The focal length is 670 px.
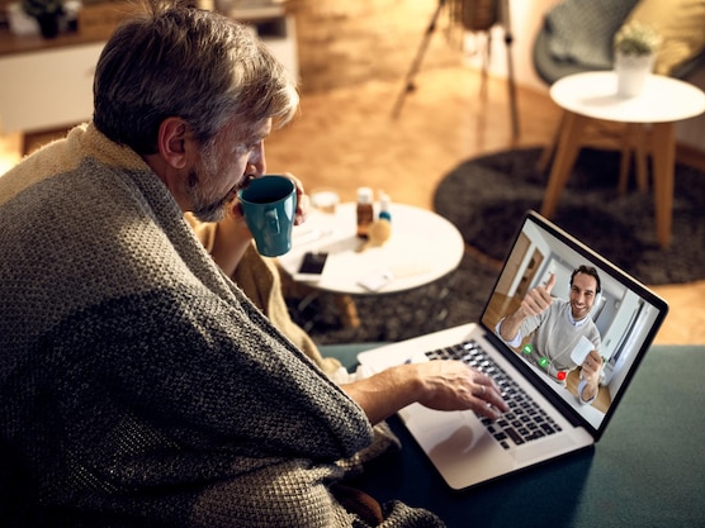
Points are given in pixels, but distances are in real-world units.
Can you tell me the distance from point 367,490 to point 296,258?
0.84m

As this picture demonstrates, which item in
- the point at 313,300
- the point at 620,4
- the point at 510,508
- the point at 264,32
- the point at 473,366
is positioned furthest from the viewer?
the point at 264,32

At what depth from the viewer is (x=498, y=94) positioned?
173 inches

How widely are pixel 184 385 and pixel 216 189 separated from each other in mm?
311

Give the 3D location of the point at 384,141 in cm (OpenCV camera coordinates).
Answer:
(18, -69, 374)

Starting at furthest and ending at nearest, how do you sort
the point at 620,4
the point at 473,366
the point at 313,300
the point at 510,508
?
the point at 620,4, the point at 313,300, the point at 473,366, the point at 510,508

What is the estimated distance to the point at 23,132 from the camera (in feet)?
12.9

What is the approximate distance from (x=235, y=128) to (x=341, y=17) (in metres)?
3.73

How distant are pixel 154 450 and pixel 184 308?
204 mm

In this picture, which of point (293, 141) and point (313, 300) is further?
point (293, 141)

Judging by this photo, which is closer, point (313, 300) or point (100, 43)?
point (313, 300)

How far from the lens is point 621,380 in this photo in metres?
0.99

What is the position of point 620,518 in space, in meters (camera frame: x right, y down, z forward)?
(0.41, 0.39, 1.02)

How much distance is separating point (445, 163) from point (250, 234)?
2302mm

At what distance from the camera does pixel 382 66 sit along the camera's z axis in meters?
4.65

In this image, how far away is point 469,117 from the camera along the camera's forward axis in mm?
4027

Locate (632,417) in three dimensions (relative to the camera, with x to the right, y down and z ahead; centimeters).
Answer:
(50, 28, 121)

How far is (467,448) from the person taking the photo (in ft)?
3.62

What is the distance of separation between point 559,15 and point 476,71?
4.64 feet

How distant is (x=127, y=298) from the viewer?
0.73 metres

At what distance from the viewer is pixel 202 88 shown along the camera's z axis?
2.72ft

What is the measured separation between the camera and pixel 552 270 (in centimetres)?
114

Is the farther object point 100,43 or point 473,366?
point 100,43
